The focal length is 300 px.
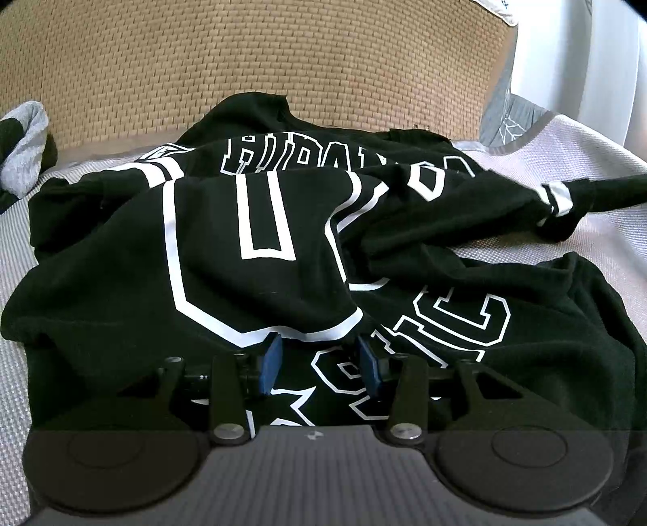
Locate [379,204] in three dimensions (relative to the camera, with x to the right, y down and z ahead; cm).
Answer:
(3.5, -4.3, 19.0)

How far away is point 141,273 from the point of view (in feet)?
0.469

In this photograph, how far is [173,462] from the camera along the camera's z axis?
1.75 inches

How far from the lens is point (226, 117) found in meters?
0.298

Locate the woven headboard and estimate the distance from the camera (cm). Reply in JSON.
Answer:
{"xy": [283, 61], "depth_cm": 34.1}

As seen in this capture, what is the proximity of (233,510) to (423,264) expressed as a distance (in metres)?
0.163

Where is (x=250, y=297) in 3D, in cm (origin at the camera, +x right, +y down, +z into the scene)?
(-3.7, 1.3, 14.4)

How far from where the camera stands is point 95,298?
5.08 inches

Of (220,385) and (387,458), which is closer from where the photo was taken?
(387,458)

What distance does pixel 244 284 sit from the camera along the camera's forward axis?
144 mm

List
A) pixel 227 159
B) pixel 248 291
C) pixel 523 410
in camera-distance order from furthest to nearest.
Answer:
pixel 227 159, pixel 248 291, pixel 523 410

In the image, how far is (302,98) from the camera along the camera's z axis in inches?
15.16

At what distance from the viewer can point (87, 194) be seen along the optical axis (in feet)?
0.497

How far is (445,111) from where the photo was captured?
0.462 metres

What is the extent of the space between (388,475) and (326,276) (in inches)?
4.56

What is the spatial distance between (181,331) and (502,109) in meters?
0.663

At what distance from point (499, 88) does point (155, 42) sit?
0.622 metres

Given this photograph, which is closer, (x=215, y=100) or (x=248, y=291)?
(x=248, y=291)
